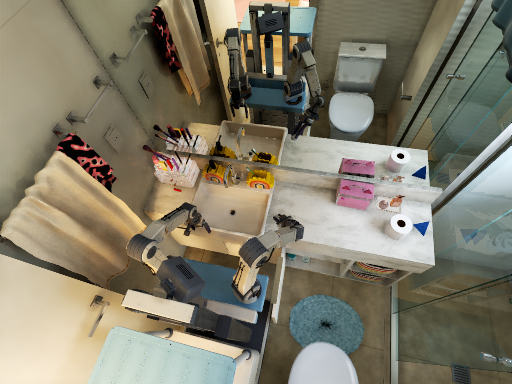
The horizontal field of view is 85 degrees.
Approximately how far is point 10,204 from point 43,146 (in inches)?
8.88

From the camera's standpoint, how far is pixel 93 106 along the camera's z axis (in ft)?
3.680

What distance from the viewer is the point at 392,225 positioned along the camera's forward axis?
139.6 centimetres

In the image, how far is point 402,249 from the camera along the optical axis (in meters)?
1.431

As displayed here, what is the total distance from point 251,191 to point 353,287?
1.157 metres

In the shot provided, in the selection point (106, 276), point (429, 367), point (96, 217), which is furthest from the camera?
point (429, 367)

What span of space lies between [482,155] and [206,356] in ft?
4.436

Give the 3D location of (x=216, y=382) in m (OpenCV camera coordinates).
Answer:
(-0.135, 0.649, 0.958)

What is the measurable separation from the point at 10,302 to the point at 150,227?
45.5 centimetres

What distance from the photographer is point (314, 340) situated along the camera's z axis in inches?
78.03

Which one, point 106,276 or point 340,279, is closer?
point 106,276

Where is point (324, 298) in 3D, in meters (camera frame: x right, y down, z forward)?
(0.513, 0.798, 2.109)

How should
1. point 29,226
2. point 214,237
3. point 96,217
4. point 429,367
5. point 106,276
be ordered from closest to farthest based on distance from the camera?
point 29,226, point 96,217, point 106,276, point 214,237, point 429,367

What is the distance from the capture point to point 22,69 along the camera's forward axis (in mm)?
902

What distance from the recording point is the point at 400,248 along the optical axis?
56.48 inches

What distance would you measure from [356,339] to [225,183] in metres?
1.456

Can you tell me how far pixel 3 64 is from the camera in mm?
847

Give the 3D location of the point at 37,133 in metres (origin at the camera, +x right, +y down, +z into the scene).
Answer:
(-0.763, -0.204, 0.983)

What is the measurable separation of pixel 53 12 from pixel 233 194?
115.3 centimetres

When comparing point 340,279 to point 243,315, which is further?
point 340,279

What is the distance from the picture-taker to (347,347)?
6.378ft

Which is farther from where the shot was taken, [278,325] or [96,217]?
[278,325]

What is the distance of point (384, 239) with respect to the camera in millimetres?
1464
